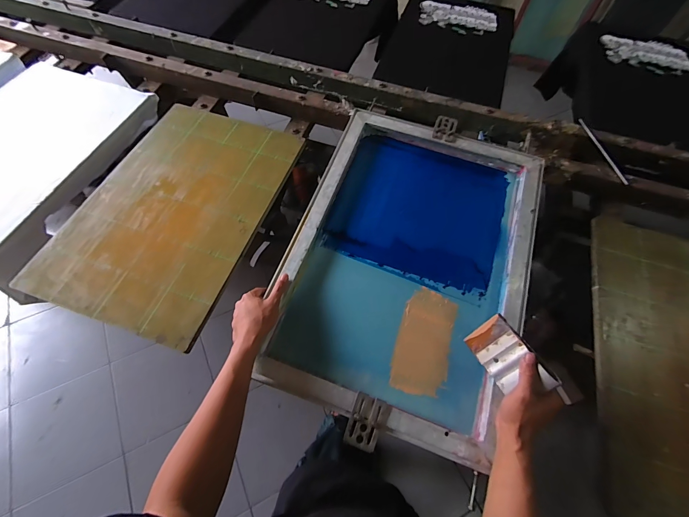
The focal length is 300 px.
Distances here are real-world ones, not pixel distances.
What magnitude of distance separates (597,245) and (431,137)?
1.522 feet

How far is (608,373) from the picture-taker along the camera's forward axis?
0.58m

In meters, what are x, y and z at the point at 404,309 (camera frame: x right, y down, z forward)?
(0.120, 0.101, 0.608)

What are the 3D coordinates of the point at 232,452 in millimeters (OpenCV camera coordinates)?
(-157, 271, 426)

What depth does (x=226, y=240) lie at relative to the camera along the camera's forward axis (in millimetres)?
674

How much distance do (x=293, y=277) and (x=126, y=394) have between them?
138.9 centimetres

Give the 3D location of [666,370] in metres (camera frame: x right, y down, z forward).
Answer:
(0.627, 0.219, 0.594)

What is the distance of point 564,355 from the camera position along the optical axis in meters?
1.37

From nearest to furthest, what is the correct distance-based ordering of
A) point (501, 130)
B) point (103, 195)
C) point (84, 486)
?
point (103, 195)
point (501, 130)
point (84, 486)

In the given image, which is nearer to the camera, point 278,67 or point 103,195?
point 103,195

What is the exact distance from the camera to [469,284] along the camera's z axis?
632 mm

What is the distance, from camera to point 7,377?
1495mm

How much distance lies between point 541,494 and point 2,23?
2.95 meters

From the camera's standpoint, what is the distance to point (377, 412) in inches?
20.08

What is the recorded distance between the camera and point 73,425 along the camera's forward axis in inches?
55.41

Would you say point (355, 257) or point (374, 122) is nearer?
point (355, 257)

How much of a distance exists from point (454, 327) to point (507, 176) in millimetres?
419

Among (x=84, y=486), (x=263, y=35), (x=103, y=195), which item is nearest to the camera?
(x=103, y=195)

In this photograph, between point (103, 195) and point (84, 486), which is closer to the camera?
point (103, 195)

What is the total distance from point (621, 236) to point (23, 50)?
186.9 centimetres

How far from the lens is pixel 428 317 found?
603 millimetres

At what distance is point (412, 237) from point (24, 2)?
1615 mm

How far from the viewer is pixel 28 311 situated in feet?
5.52
